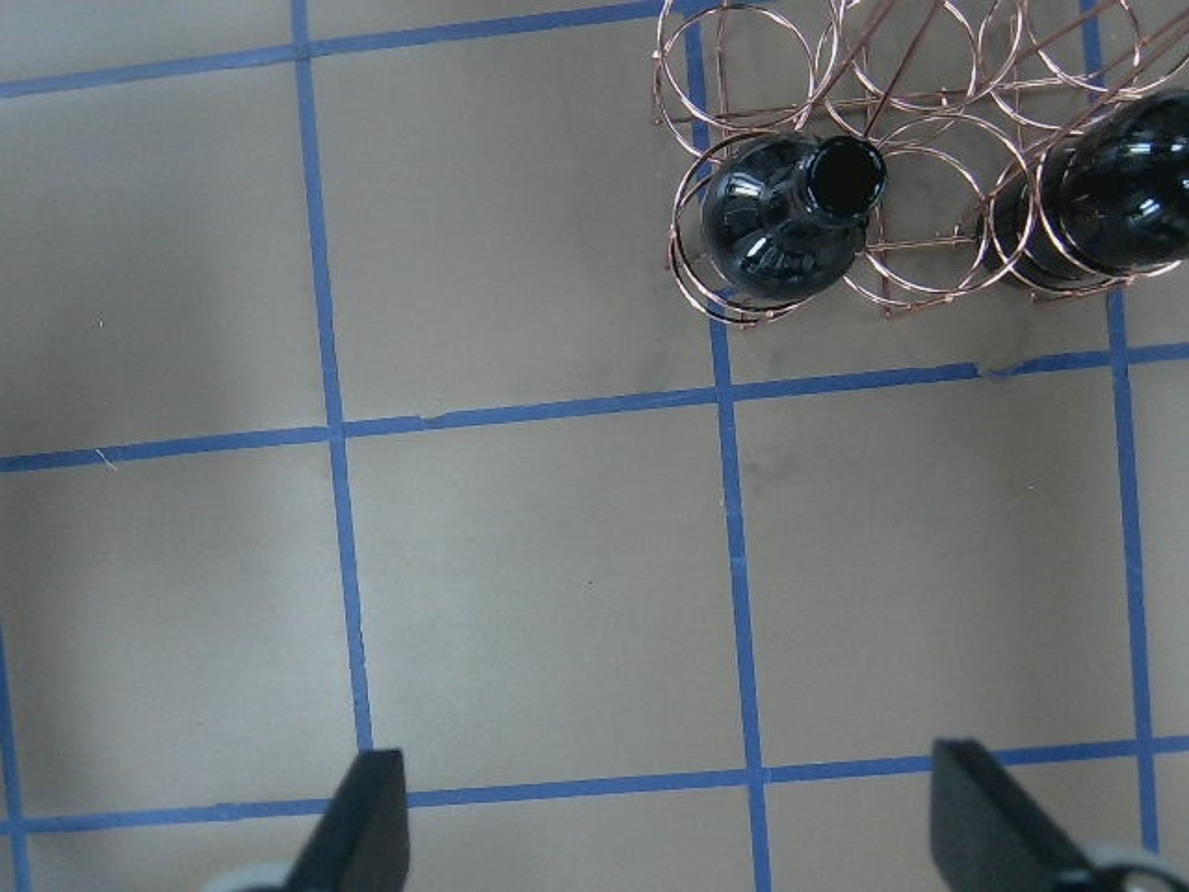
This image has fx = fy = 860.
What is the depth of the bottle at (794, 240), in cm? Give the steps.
Actual span: about 7.0 cm
Edge pixels: (794, 134), (794, 303)
Span in the image = 303 - 134 = 169 px
Depth = focal length * actual span / span in the image = 860 * 7.0 / 169 = 35.6 cm
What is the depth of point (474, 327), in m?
0.535
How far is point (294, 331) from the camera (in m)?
0.541
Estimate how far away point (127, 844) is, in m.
0.561
